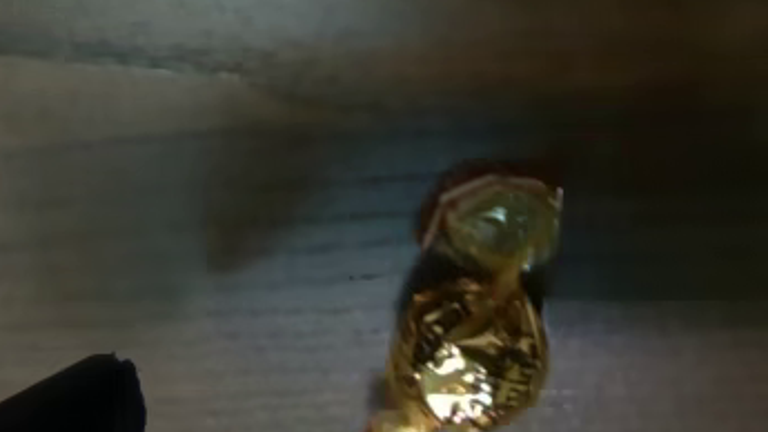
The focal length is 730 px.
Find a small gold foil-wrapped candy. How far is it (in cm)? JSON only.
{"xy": [473, 344], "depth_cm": 10.2}
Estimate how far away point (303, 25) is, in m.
0.10
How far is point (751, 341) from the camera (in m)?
0.12
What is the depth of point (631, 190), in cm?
10.5
